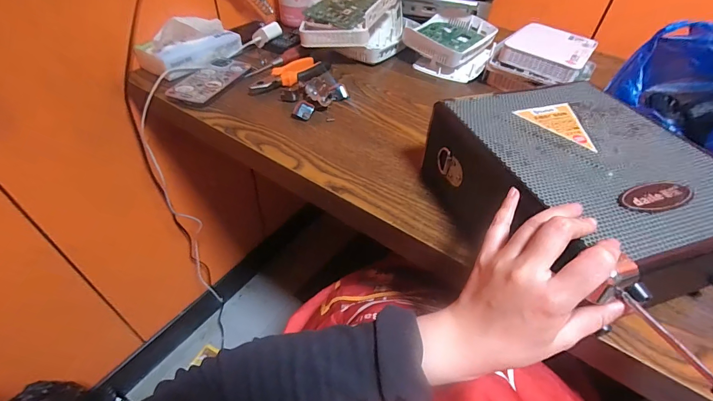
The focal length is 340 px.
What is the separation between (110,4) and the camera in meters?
0.494

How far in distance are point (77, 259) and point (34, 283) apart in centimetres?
8.3

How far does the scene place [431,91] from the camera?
0.565m

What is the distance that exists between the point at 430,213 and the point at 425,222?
0.048 feet

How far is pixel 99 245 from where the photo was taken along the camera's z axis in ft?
2.211

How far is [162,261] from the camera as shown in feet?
2.705

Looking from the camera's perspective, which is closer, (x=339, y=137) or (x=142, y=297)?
(x=339, y=137)

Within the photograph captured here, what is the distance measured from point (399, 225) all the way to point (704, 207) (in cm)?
24.5

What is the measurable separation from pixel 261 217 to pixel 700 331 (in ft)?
3.062

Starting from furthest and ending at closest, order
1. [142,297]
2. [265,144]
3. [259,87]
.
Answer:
1. [142,297]
2. [259,87]
3. [265,144]

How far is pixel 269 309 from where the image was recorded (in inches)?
44.43

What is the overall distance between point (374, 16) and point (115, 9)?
38.8 centimetres

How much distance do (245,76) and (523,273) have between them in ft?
1.646

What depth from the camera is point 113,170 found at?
0.591 m

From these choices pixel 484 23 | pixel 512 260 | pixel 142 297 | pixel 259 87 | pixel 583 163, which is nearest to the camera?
pixel 512 260

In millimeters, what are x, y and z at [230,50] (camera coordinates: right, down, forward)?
(-213, -253, 580)

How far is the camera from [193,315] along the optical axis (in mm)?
981

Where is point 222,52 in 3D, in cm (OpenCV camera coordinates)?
(-22.3, -24.6, 57.1)

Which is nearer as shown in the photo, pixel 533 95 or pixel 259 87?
pixel 533 95

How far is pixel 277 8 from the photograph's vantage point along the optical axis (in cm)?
69.9

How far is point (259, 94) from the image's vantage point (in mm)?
519

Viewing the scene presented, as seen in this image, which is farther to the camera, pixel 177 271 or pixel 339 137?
pixel 177 271

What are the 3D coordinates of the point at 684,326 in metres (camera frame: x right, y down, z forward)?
(0.285, 0.109, 0.299)
